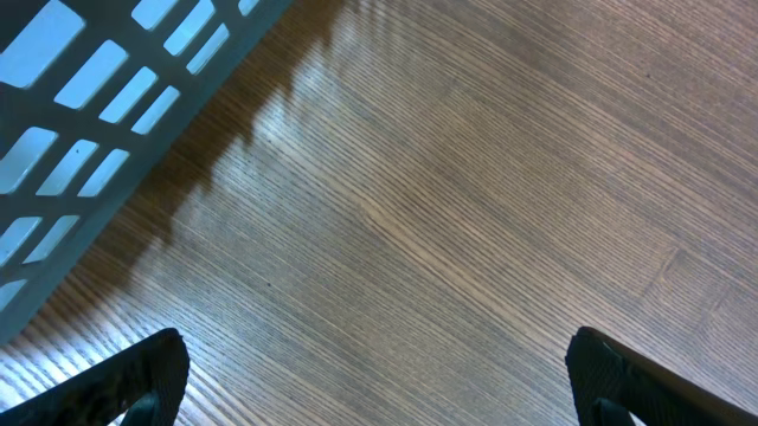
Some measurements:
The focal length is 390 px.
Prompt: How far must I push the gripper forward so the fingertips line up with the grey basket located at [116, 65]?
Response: About 7.7 cm.

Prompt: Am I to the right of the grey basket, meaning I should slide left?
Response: Yes.

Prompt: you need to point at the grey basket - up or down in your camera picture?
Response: Up.

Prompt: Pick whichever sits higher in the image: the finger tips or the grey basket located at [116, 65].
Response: The grey basket located at [116, 65].

